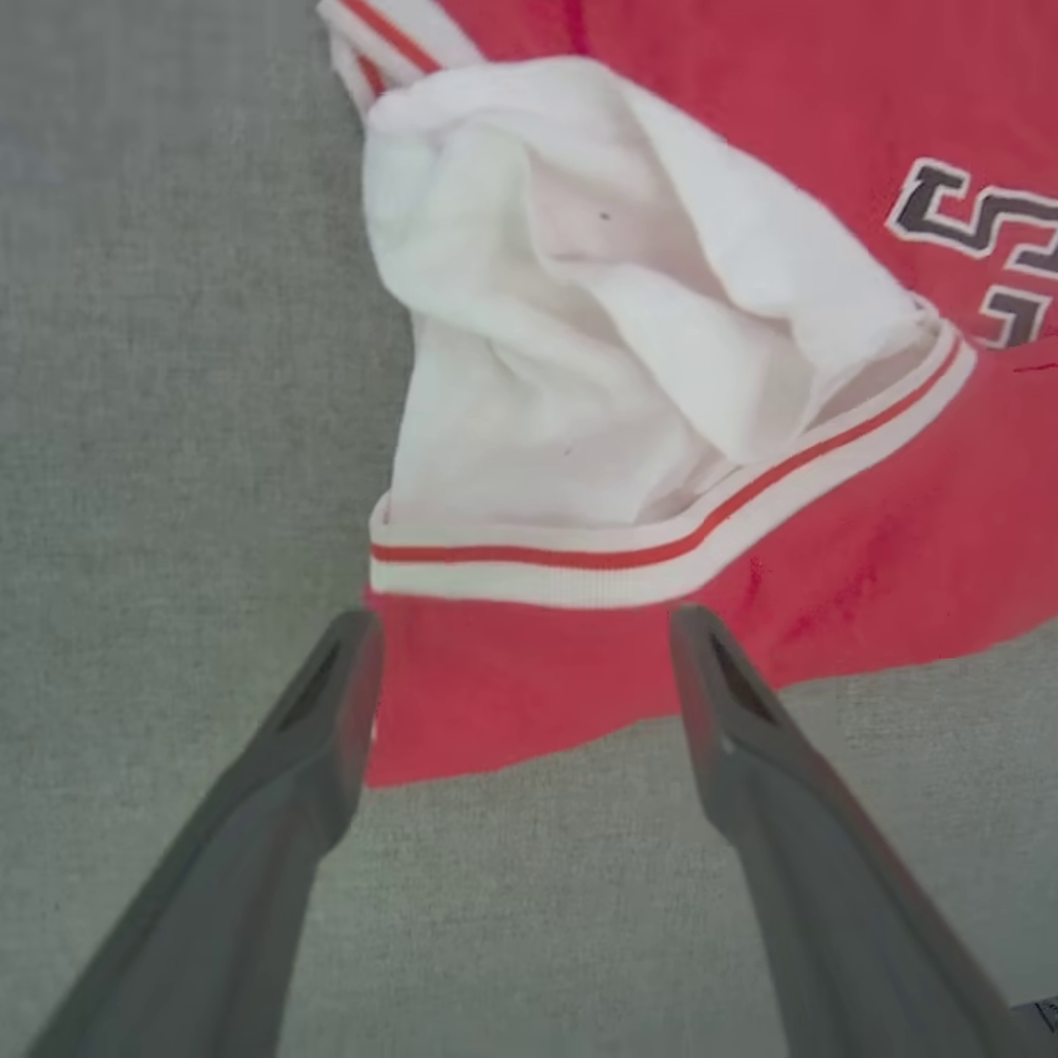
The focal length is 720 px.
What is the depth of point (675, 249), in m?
0.149
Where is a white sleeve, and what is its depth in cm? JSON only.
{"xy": [597, 294], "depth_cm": 13.8}
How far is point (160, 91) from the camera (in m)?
0.157
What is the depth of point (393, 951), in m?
0.185
